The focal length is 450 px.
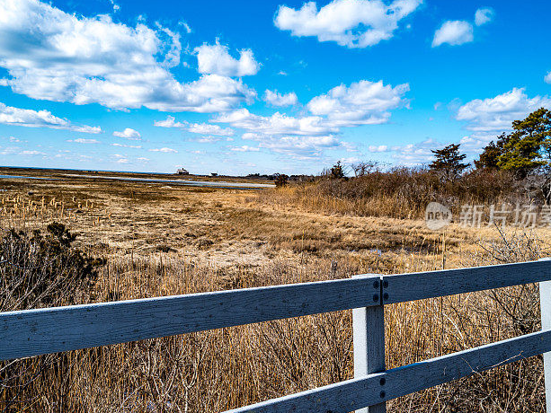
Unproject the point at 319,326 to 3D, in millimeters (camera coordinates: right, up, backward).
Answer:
(417, -1141, -4278)

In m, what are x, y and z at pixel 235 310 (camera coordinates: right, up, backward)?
(-0.17, -0.45, -1.94)

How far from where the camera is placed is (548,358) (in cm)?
332

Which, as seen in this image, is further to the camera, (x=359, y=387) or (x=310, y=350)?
(x=310, y=350)

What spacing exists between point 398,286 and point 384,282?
0.11 meters

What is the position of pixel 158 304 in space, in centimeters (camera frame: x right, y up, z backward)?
(-46, -38, -175)

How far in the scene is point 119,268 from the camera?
30.1 feet

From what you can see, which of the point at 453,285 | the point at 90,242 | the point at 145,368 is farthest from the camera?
the point at 90,242

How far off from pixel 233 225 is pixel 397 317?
15837 millimetres

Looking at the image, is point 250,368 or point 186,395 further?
point 250,368

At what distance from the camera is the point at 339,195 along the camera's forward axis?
2616 cm

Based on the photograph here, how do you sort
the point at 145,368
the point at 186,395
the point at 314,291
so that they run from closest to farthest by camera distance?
the point at 314,291, the point at 186,395, the point at 145,368

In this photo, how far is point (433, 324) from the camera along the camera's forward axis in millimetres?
4914

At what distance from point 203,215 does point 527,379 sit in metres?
22.1

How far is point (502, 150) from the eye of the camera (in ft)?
112

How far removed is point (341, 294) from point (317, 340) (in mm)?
2246

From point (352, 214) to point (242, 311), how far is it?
21.5 m

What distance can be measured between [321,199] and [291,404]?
24.5 meters

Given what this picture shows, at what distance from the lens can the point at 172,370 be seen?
4.13 meters

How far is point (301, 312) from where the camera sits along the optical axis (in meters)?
2.15

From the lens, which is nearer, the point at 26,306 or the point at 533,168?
the point at 26,306

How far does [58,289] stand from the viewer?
20.3 feet

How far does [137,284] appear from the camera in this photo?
297 inches
